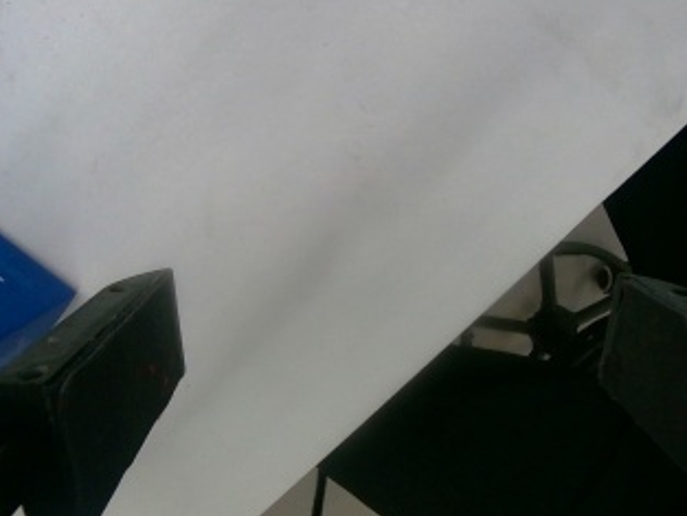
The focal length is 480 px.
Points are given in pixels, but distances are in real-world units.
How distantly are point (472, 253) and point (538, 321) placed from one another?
80.5 cm

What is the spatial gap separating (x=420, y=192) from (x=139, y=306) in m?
0.155

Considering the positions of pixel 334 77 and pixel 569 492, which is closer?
pixel 334 77

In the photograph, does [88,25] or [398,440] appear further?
[398,440]

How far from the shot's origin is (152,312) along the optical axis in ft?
0.277

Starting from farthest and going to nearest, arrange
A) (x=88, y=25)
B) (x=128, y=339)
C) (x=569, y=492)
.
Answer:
1. (x=569, y=492)
2. (x=88, y=25)
3. (x=128, y=339)

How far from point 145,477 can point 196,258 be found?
12.1 cm

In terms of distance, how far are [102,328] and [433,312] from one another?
176 millimetres

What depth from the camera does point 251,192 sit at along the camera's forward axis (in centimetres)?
20.8

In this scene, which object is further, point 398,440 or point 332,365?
point 398,440

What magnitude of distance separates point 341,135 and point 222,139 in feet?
0.165

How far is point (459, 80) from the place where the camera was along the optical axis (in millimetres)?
202

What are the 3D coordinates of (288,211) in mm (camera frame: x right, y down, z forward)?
(-24, -20, 212)

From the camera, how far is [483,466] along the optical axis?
37.2cm

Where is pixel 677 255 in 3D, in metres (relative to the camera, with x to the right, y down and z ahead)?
(0.267, -0.002, 0.379)

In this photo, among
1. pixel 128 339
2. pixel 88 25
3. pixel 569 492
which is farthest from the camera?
pixel 569 492

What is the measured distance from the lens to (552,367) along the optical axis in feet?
1.353

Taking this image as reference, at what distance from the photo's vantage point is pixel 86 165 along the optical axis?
20.1 cm

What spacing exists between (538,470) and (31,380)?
0.386 metres

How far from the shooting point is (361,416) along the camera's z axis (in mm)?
239

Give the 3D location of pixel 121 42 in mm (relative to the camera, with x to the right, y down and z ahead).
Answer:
(-89, -86, 190)

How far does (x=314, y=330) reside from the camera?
22.7 cm

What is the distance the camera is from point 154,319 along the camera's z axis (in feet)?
0.279
